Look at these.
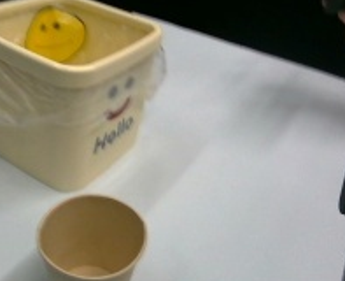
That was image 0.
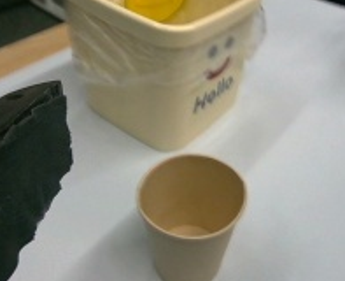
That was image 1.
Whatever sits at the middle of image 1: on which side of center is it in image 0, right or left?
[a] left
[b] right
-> [a]
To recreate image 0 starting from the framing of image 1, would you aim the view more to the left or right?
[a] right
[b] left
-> [a]
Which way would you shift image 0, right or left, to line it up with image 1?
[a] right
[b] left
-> [a]
